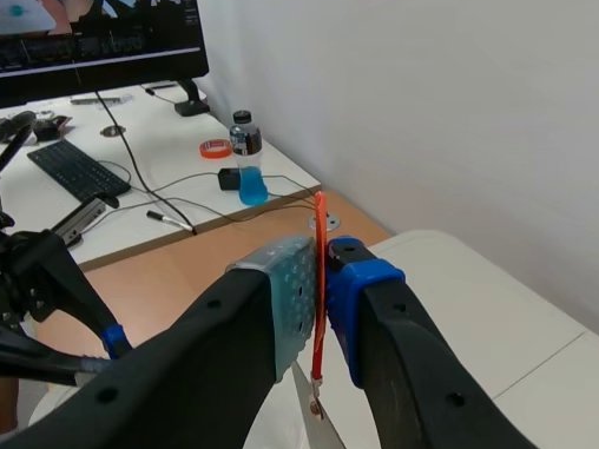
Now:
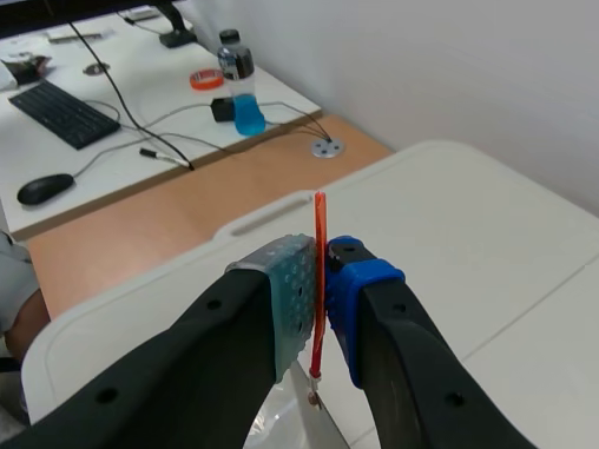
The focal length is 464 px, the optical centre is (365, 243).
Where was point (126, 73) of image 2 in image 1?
[140, 137]
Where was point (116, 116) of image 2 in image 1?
[127, 177]
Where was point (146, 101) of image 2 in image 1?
[157, 166]
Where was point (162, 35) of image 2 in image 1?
[177, 104]
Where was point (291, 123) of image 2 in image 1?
[292, 196]
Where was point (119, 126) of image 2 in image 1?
[130, 188]
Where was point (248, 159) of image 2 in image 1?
[248, 228]
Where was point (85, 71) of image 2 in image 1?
[102, 132]
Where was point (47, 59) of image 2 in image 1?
[68, 119]
